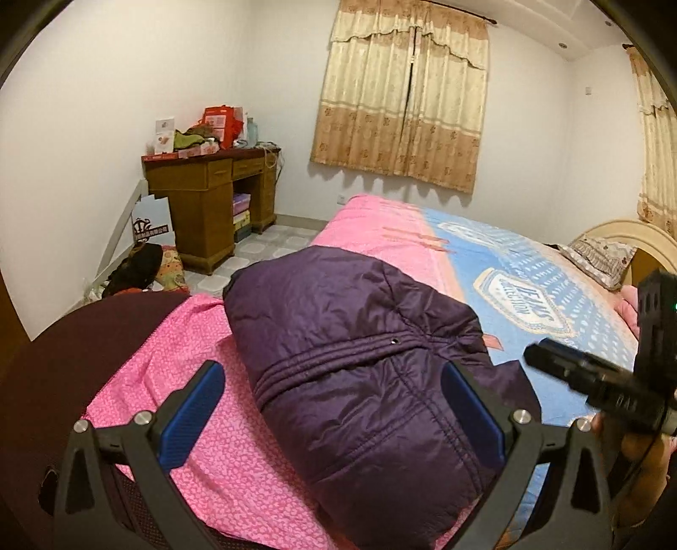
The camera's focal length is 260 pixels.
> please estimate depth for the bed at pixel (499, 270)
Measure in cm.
About 75 cm.
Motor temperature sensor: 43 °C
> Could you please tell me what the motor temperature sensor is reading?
The motor temperature sensor is reading 43 °C.
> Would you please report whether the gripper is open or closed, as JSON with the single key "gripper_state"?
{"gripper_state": "open"}
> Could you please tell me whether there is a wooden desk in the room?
Yes, there is a wooden desk against the wall.
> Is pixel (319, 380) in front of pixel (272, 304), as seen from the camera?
Yes.
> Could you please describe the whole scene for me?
This is a bedroom with white walls, patterned curtains and furniture including a bed and a cluttered desk. In the foreground, a dark purple quilted item lies over pink patterned fabric, between the blue-padded jaws of a gripper.
